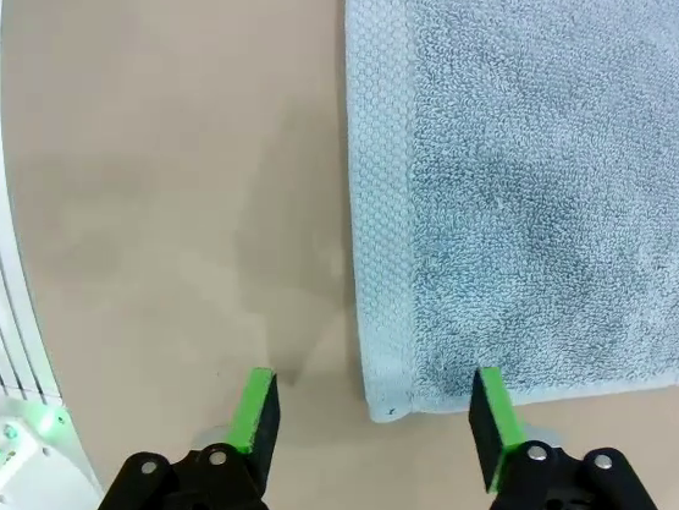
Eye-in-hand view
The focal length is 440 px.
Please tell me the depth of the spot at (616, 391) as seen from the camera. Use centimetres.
approx. 15.3 cm
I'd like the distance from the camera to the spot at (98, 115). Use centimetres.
approx. 12.8 cm
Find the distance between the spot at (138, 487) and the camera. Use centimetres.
approx. 8.2 cm
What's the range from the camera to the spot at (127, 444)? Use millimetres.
approx. 175 mm
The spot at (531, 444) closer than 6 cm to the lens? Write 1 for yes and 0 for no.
0
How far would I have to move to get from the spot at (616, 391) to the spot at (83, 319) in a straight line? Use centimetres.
approx. 21.9 cm
